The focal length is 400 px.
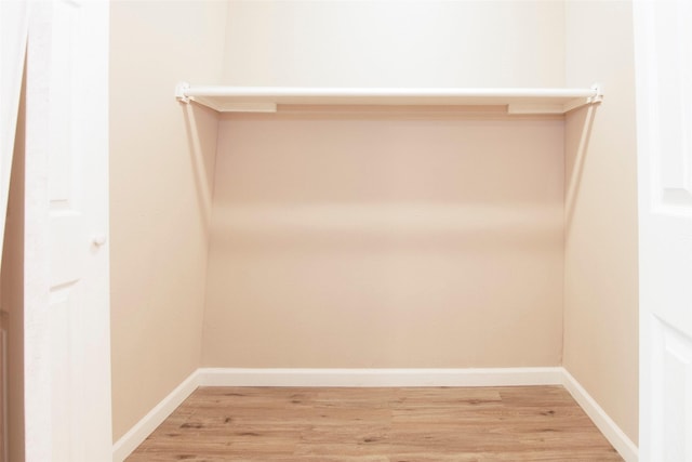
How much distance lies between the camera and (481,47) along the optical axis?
85.4 inches

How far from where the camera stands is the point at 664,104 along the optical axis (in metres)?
0.79

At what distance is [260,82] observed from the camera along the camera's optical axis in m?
2.19

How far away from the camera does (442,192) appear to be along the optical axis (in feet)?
7.11

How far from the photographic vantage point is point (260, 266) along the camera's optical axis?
218cm

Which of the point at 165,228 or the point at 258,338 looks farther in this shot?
the point at 258,338

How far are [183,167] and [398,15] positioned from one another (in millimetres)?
1384

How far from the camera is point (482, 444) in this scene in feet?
5.37

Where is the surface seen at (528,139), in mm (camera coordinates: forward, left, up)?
(2158, -971, 490)

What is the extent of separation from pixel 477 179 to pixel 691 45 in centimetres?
144

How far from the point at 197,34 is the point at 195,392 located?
5.79 feet

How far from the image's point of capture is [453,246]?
2166 millimetres

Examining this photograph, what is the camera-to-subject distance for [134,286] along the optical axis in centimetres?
155

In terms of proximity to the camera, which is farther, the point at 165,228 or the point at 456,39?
the point at 456,39

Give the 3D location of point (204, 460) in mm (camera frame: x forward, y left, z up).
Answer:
(1534, 535, -869)

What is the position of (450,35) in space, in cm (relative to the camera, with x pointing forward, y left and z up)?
(217, -56, 105)

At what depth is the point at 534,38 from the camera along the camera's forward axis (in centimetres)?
216

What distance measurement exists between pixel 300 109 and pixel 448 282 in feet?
4.00

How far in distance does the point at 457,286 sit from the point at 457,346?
0.32 m

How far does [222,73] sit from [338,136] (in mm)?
721

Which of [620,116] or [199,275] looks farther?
[199,275]
